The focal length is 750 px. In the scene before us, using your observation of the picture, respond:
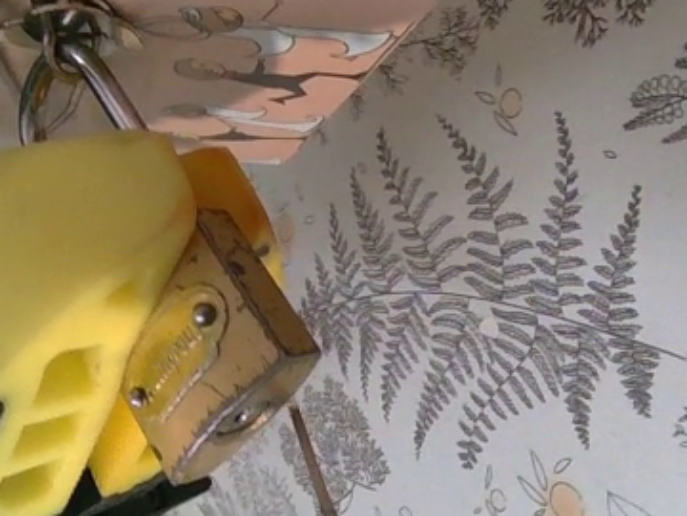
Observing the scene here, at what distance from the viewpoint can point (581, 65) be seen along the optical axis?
0.558ft

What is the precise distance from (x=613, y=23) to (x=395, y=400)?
12.8 centimetres

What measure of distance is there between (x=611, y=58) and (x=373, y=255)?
0.103 metres

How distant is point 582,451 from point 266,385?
108mm

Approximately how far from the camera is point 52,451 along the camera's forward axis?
0.348 feet

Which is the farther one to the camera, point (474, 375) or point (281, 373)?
point (474, 375)

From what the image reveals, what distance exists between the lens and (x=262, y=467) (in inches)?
12.71

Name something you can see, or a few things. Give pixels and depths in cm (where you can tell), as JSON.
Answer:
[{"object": "brass padlock", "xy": [214, 354], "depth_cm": 9.4}, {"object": "key", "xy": [321, 482]}, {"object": "keyhole", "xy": [235, 411], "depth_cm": 9.5}]

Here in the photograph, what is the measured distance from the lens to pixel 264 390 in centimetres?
9.5

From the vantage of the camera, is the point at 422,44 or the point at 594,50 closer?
the point at 594,50

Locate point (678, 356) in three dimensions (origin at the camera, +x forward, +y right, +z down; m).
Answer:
(0.152, 0.069, 0.020)

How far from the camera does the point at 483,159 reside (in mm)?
198

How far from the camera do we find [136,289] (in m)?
0.095

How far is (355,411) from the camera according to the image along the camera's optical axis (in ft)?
0.842

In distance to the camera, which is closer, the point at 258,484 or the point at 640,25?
the point at 640,25

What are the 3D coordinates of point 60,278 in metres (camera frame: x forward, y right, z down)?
(0.091, -0.034, 0.002)

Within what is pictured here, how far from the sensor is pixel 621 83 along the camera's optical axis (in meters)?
0.162
